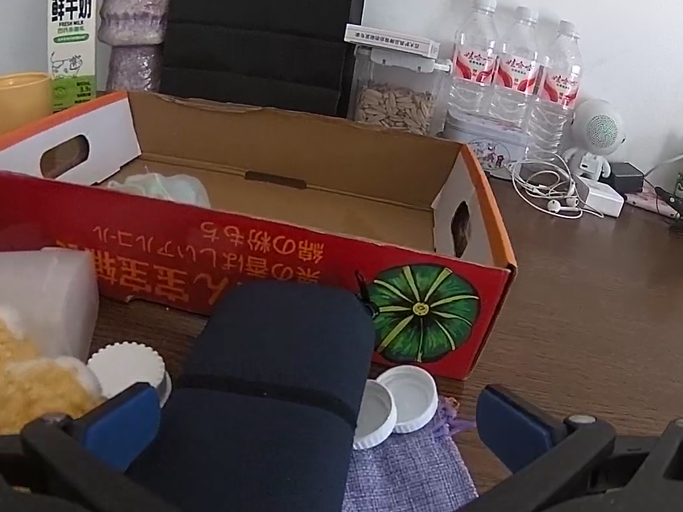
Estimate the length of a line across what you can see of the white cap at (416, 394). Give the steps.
Actual size ~ 1.9 cm
Endpoints: (394, 402), (436, 388)
Apparent size = sqrt((436 - 394)**2 + (402 - 388)**2) = 44 px
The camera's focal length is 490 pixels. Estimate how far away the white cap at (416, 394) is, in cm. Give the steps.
Distance from the camera = focal length * actual size / apparent size = 490 * 1.9 / 44 = 21.2 cm
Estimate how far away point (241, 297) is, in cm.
21.3
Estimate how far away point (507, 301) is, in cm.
32.8
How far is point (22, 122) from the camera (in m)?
0.44
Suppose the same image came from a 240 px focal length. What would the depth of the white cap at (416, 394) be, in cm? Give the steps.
Distance from the camera = focal length * actual size / apparent size = 240 * 1.9 / 44 = 10.4 cm
